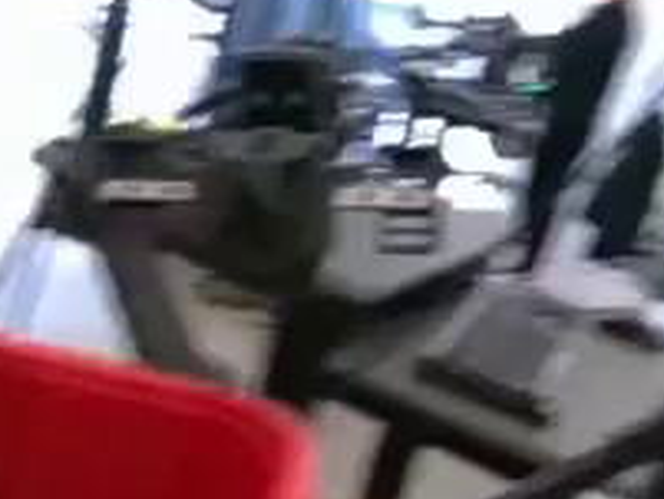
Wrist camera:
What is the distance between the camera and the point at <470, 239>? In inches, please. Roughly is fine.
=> 58 inches.
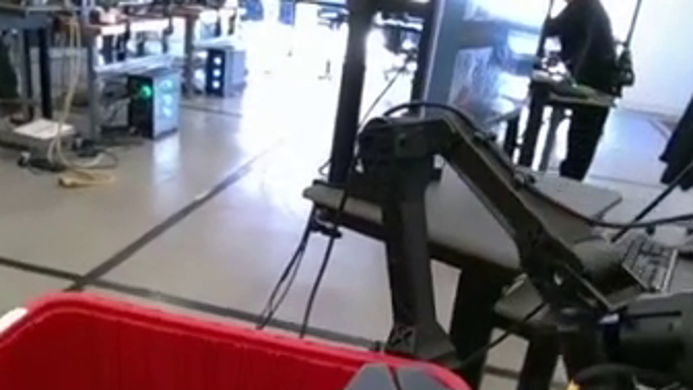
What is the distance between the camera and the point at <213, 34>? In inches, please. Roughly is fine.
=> 225 inches.
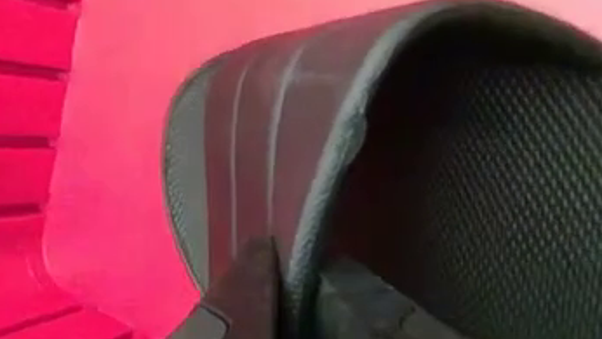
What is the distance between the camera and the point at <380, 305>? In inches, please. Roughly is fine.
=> 3 inches.
